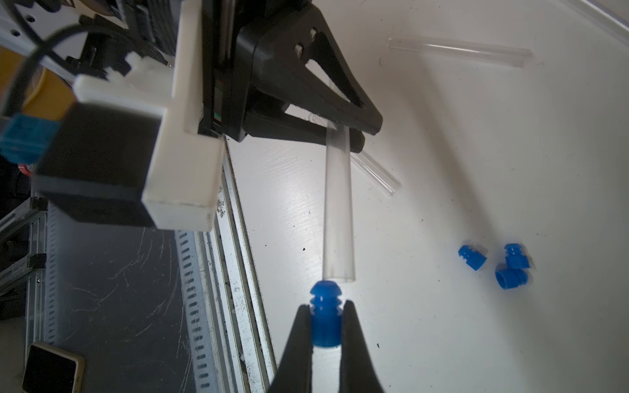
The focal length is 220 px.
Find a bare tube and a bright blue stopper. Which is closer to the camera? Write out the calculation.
Bare tube: pixel (494, 53), depth ≈ 24.1 cm
Bright blue stopper: pixel (326, 313), depth ≈ 8.6 cm
Compare the depths: 8.6 < 24.1
Answer: bright blue stopper
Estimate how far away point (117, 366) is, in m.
0.36
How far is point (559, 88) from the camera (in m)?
0.22
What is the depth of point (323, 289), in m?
0.09
